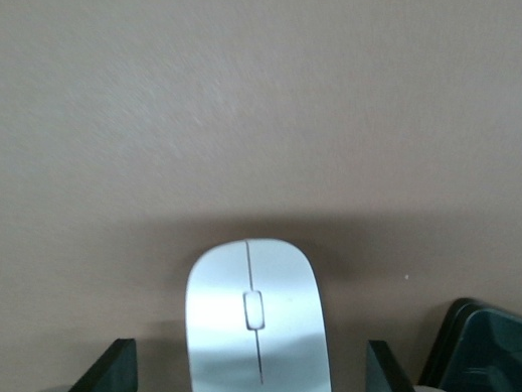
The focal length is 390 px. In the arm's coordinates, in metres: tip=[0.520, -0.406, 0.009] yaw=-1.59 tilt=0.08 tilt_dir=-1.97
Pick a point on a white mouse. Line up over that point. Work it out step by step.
White mouse: pixel (256, 349)
Going straight down, the gripper lands at: (252, 349)
Error right in the picture ~ 0.002 m
Error up in the picture ~ 0.001 m
Picture right, in the arm's axes = (cos(yaw), sin(yaw)) = (cos(-1.59), sin(-1.59)) = (-0.019, -1.000)
Picture up, in the arm's axes = (-sin(yaw), cos(yaw)) = (1.000, -0.019)
Move = error right * picture right + error up * picture up = 0.002 * (-0.019, -1.000) + 0.001 * (1.000, -0.019) = (0.001, -0.002) m
Target = tip + move = (0.520, -0.406) + (0.001, -0.002) = (0.521, -0.408) m
Length of the move = sqrt(0.001**2 + (-0.002)**2) = 0.002 m
Lined up to begin with (within 0.02 m)? 0.002 < 0.02, so yes
